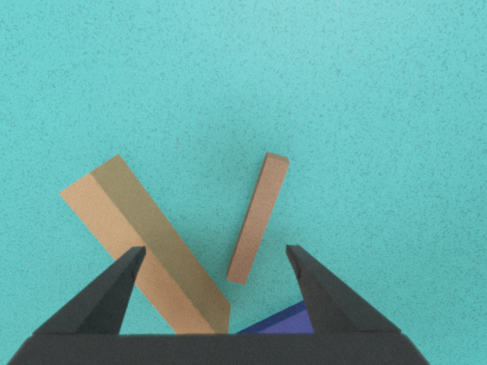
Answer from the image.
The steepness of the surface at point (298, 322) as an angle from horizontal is 0°.
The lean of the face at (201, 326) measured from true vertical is 89°.
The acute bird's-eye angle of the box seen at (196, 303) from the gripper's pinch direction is 58°.
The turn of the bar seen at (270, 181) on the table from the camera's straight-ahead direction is 12°.
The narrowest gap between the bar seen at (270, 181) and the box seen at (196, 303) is 1.7 cm.
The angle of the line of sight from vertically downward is 20°.
